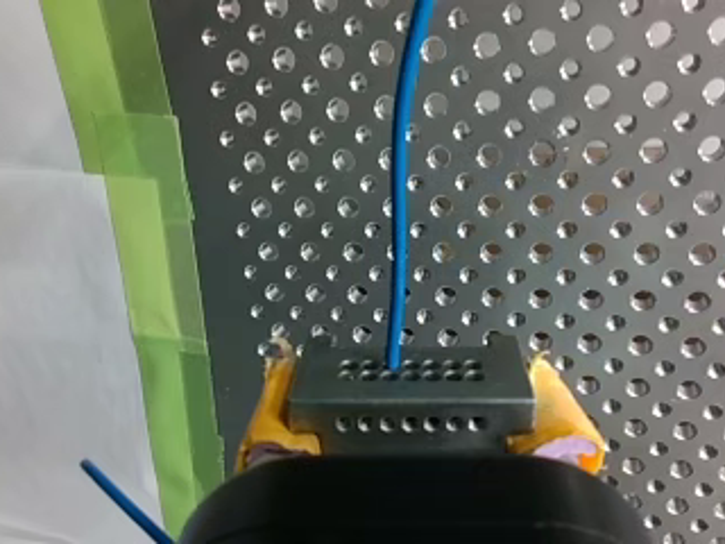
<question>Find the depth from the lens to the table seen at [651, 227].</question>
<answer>259 mm</answer>
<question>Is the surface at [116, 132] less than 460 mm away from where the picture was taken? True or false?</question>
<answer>true</answer>
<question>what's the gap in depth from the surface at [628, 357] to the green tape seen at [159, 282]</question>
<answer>51 mm</answer>
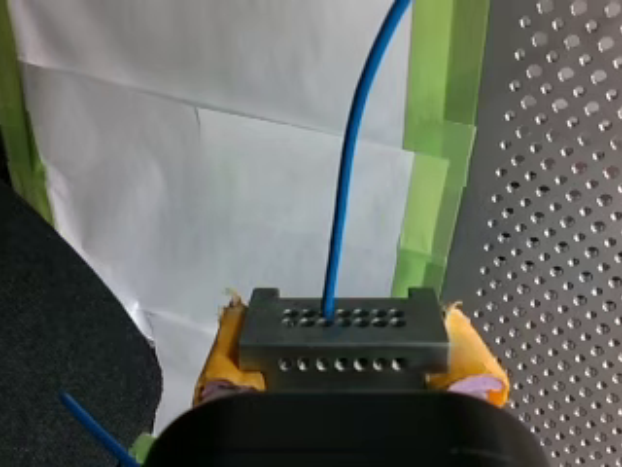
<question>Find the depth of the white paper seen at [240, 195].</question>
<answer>525 mm</answer>
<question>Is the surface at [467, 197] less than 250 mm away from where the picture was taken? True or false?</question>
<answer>false</answer>
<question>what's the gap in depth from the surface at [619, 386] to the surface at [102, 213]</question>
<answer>165 mm</answer>
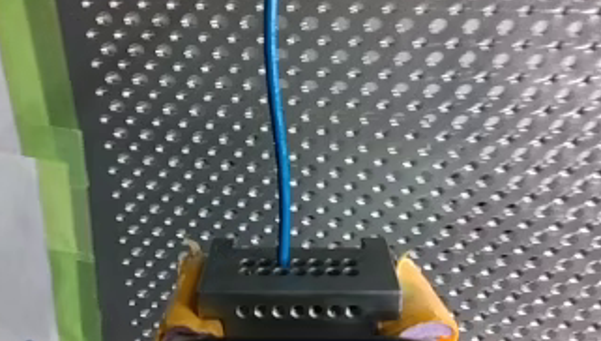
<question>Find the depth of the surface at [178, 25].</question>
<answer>380 mm</answer>
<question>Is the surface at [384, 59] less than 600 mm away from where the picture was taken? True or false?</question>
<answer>true</answer>
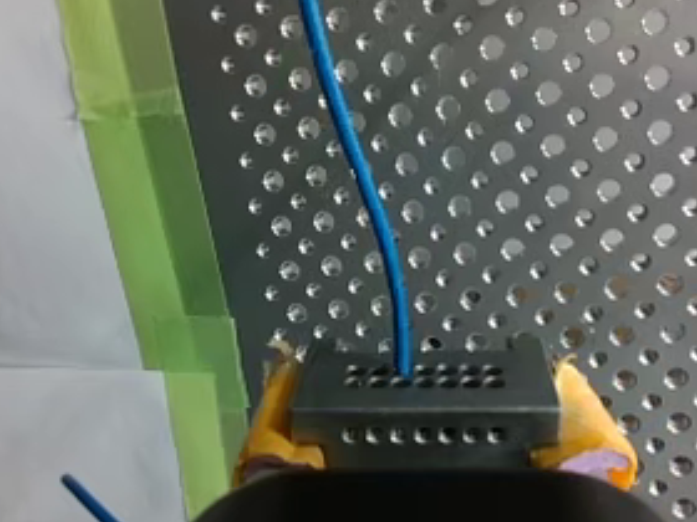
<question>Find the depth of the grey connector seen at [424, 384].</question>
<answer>120 mm</answer>
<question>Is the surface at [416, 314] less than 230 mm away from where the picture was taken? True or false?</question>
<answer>false</answer>
